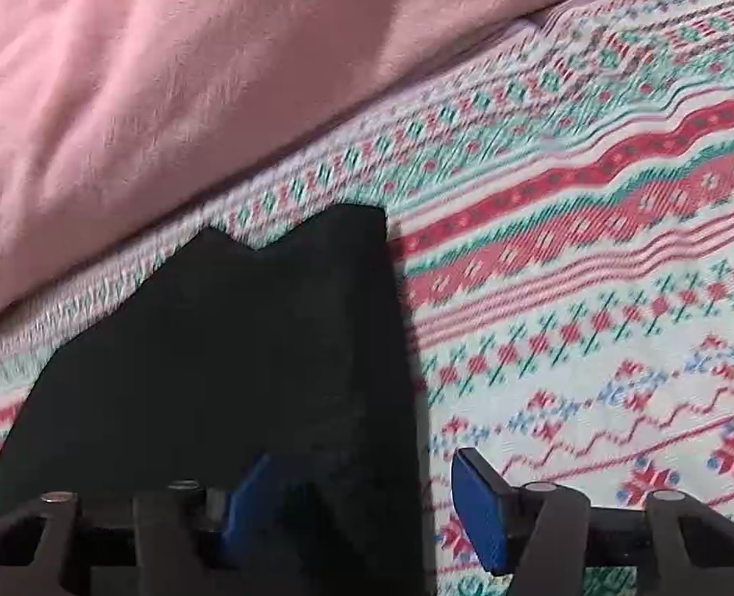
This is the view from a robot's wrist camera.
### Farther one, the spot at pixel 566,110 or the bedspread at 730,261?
The spot at pixel 566,110.

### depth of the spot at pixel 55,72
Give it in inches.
~13.7in.

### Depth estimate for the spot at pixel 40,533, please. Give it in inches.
~3.0in.

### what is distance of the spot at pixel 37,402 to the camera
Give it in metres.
~0.319m.

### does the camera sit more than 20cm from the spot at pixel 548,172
Yes.

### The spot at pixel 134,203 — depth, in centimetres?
~37.4cm.

